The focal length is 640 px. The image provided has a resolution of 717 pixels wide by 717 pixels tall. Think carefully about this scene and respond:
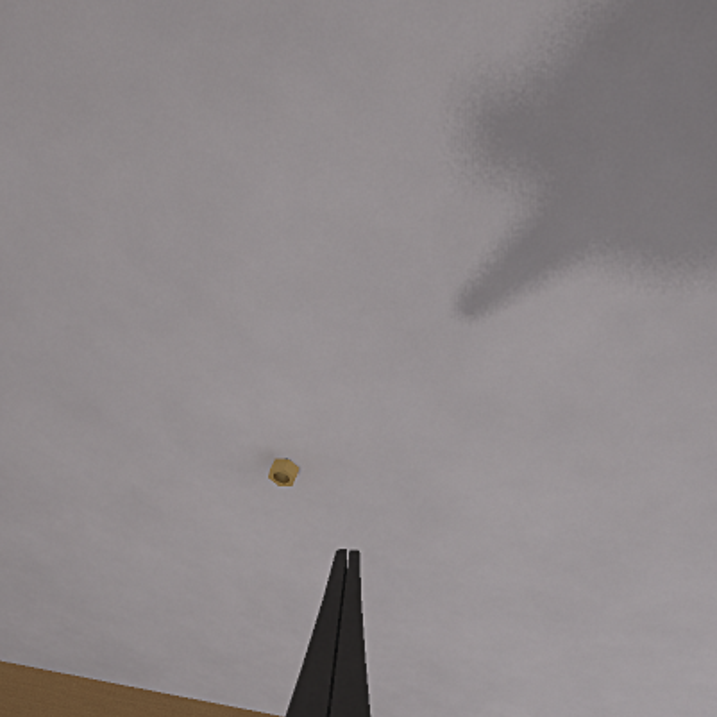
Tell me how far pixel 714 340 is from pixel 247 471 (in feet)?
0.727

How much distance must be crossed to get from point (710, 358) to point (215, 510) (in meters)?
0.262

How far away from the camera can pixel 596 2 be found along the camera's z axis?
0.161m

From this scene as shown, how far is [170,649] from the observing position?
50.8cm

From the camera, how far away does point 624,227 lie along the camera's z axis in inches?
7.70

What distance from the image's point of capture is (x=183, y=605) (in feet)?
1.473

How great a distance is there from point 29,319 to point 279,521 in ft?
0.517

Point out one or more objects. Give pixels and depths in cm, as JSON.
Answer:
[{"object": "nut", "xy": [283, 472], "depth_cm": 31.0}]

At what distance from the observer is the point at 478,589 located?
34.8 cm

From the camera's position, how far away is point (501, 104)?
0.182 meters

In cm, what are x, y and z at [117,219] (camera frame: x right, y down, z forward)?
(-8.8, -5.1, 24.5)

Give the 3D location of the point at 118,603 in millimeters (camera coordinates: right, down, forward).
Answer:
(-173, 178, 472)

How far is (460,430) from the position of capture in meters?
0.271

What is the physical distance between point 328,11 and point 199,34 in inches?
1.58

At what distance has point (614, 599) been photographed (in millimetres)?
324
